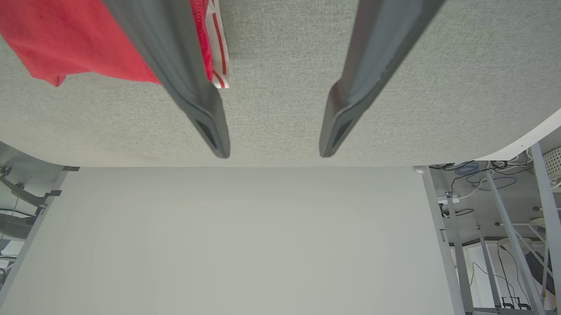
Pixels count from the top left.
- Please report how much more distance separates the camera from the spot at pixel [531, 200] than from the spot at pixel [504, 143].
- Roughly 111.0 centimetres.
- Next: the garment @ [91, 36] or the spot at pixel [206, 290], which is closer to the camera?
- The garment @ [91, 36].
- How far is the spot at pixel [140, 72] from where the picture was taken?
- Roughly 21.1 centimetres.
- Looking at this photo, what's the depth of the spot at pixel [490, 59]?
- Roughly 23.6 centimetres.
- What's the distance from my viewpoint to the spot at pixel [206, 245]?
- Roughly 62.1 centimetres.
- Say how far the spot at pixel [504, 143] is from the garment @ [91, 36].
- Roughly 60.3 centimetres.
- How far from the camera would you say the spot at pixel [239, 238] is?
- Roughly 62.8 centimetres.
